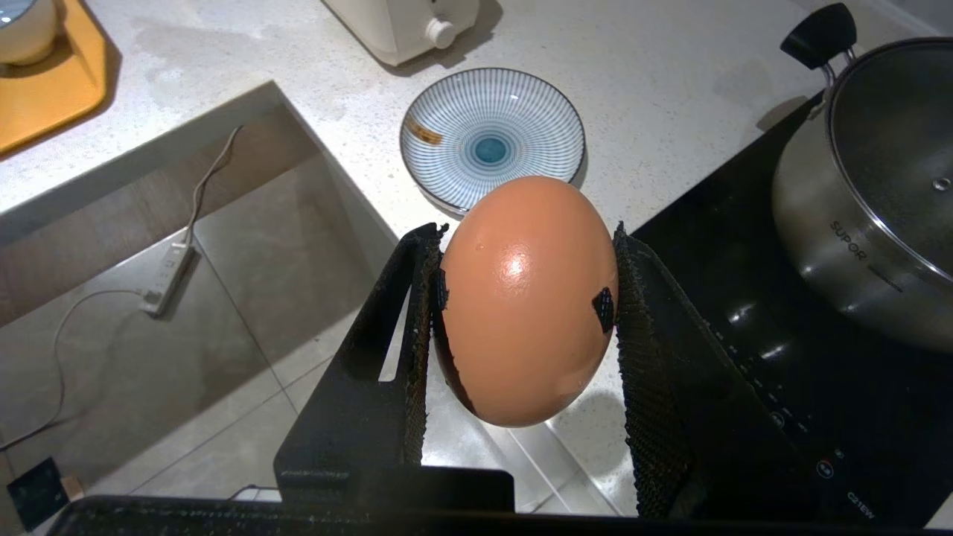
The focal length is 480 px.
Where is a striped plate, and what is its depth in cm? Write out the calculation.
Pixel: (491, 131)
Edges: (404, 160), (573, 108)
Span in the image = √((573 − 404)² + (160 − 108)²) = 177 px
Actual span ≈ 17.7 cm
Depth = focal length × actual span / span in the image = 480 × 17.7 / 177 = 48.0 cm
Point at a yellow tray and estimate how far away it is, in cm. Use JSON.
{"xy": [54, 88], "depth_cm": 53.0}
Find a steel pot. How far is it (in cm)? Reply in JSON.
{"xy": [881, 248], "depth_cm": 32.8}
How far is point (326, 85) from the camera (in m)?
0.54
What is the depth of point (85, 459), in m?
1.14
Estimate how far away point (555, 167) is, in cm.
47.7
